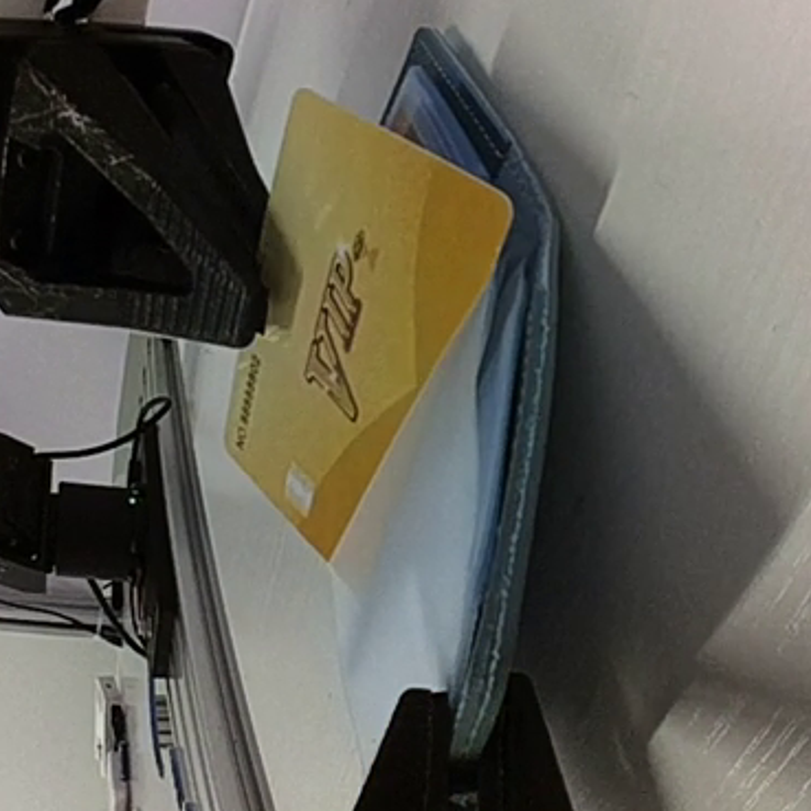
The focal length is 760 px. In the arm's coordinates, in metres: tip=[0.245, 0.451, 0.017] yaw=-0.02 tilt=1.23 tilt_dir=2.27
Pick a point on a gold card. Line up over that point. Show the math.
Gold card: pixel (383, 240)
Where the gripper would land: (576, 703)
Error right in the picture ≈ -0.017 m
Error up in the picture ≈ 0.078 m
Picture right, in the arm's axes = (cos(yaw), sin(yaw)) = (cos(-0.02), sin(-0.02)) = (1.000, -0.020)
Picture up, in the arm's axes = (-sin(yaw), cos(yaw)) = (0.020, 1.000)
Move = error right × picture right + error up × picture up = -0.017 × (1.000, -0.020) + 0.078 × (0.020, 1.000) = (-0.015, 0.078) m
Goal = tip + move = (0.245, 0.451) + (-0.015, 0.078) = (0.230, 0.529) m
Length of the move = √((-0.015)² + 0.078²) = 0.079 m
Already lined up (within 0.02 m)? 0.079 ≥ 0.02, so no
